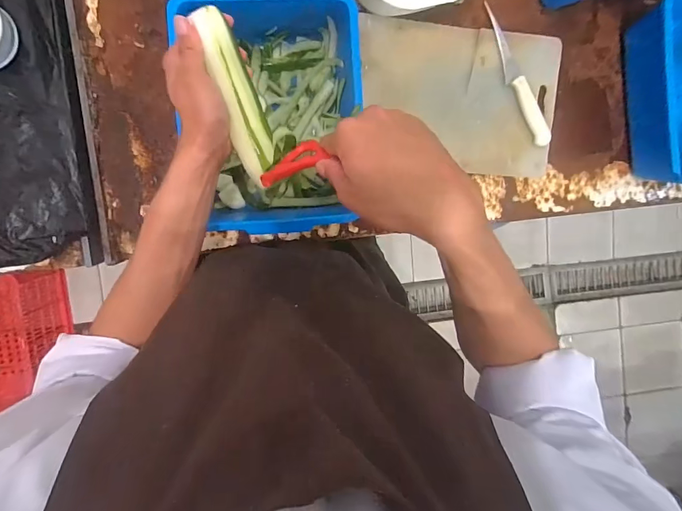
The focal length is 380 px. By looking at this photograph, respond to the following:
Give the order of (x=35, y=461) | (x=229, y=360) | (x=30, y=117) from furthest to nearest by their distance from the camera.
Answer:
(x=30, y=117) → (x=229, y=360) → (x=35, y=461)

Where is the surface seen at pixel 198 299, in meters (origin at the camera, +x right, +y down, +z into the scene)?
(-0.125, 0.038, 0.326)

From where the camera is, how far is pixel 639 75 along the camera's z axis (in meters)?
0.625

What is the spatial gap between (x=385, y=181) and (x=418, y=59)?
1.388 ft

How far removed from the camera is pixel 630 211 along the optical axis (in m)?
1.624

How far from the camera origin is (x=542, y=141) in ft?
2.036

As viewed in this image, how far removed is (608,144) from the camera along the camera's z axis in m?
0.664

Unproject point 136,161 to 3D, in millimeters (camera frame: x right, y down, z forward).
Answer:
(-310, -144, 550)

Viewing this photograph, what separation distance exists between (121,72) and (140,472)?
561 mm

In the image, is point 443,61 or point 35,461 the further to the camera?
point 443,61

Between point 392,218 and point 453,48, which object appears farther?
point 453,48

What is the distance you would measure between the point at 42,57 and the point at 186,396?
56.1 centimetres

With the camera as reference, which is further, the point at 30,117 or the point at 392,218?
the point at 30,117

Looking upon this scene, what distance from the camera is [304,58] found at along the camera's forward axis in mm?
549

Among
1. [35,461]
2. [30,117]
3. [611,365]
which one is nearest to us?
[35,461]

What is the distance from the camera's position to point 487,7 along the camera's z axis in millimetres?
581

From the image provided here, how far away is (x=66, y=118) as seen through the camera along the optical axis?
20.50 inches

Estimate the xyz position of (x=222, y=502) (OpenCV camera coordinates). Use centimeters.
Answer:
(-5.4, 11.0, 17.4)

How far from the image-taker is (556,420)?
305 millimetres

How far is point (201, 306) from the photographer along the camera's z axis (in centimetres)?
31.5

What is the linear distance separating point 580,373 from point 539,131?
42.1 cm

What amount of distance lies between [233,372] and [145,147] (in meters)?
0.452

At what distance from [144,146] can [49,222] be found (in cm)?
17.9
